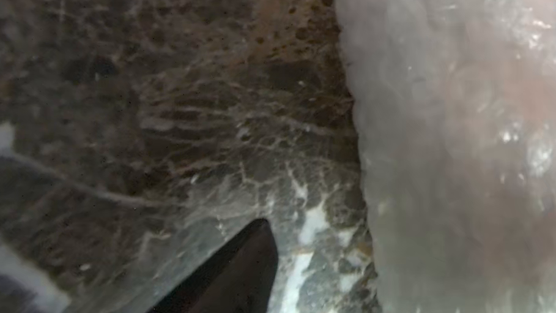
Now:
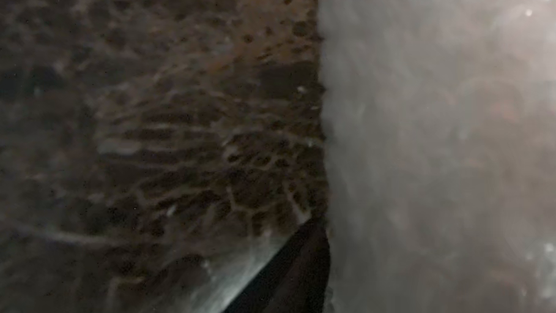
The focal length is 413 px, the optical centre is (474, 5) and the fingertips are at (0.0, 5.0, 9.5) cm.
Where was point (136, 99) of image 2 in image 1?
[171, 86]
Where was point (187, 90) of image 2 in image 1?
[211, 81]
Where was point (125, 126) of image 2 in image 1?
[161, 107]
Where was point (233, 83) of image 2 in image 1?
[247, 76]
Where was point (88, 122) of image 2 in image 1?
[134, 103]
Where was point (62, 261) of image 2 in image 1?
[108, 216]
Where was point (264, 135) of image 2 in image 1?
[271, 120]
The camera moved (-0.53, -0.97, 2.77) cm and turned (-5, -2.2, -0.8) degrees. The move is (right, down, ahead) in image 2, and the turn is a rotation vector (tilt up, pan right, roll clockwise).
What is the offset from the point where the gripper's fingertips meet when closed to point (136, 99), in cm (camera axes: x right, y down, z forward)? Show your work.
Match in image 1: (171, 86)
Lens distortion: small
With the camera's turn undone = (171, 86) rotated by (5, 2.2, 0.8) degrees = (197, 44)
Disparity in x = 197 - 136 = 61 px
Pixels from centre = 197 - 474 = -277 px
Depth = (focal length · move right - pixels from centre · move ahead) / disparity = (413 · (-0.53) - (-277) · 2.77) / 61 = (-218.89 - (-767.29)) / 61 = 548.4 / 61 = 9.0 cm
Right of the camera ≈ -7.4 cm
Down from the camera ≈ 1.9 cm
Offset = (right, down, depth) - fingertips = (-7.4, 1.9, 9.0) - (0.0, 5.0, 9.5) = (-7.4, -3.1, -0.5) cm
If I closed now, would that point be between the fingertips? no
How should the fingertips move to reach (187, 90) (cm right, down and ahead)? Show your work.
Match in image 1: (211, 81)
Lens distortion: small
With the camera's turn undone = (211, 81) rotated by (5, 2.2, 0.8) degrees = (235, 39)
Disparity in y = 39 - 90 = -51 px
Pixels from centre = 39 - 5 = 34 px
Depth = (focal length · move down - pixels from centre · move ahead) / disparity = (413 · (-0.97) - 34 · 2.77) / (-51) = (-400.61 - 94.18) / (-51) = -494.79 / (-51) = 9.7 cm
Right of the camera = (x - centre x) · depth / focal length = (187 - 474) · 9.7 / 413 = -6.7 cm
Down from the camera = (y - centre y) · depth / focal length = (90 - 5) · 9.7 / 413 = 2.0 cm
Offset = (right, down, depth) - fingertips = (-6.7, 2.0, 9.7) - (0.0, 5.0, 9.5) = (-6.7, -3.0, 0.2) cm
If I closed now, would that point be between the fingertips? no
